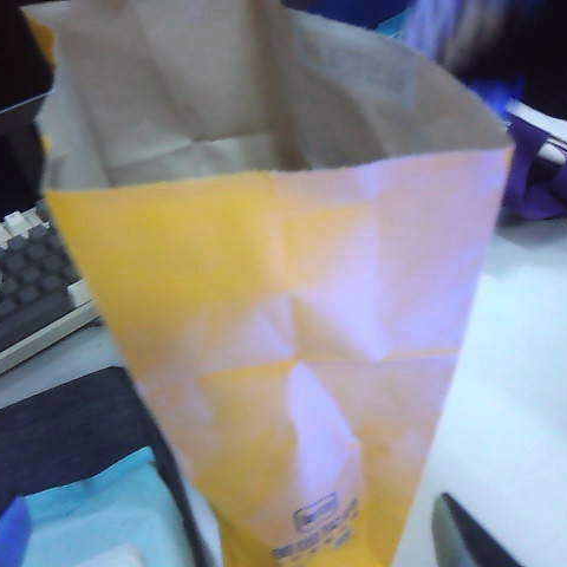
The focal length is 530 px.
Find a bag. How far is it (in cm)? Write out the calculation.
Pixel: (281, 272)
Edges: (89, 283), (475, 283)
Apparent span = 475 − 89 = 386 px
True span ≈ 9.4 cm
Depth = focal length × true span ÷ apparent span = 530 × 9.4 ÷ 386 = 12.9 cm
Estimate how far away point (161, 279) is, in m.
0.13
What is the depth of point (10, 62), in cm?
34.0
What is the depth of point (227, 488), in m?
0.20
